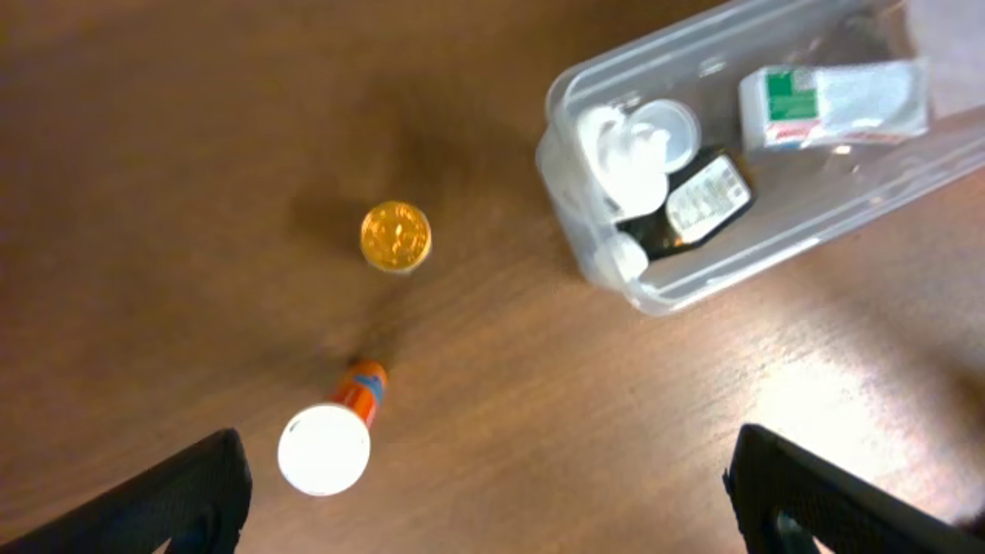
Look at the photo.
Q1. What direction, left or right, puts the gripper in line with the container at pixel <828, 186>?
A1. right

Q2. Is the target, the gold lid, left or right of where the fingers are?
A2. left

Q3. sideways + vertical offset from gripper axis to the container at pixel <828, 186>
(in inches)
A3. 9.8 right; 1.2 down

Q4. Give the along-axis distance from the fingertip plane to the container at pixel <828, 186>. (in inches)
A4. 11.5

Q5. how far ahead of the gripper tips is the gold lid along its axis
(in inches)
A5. 7.5

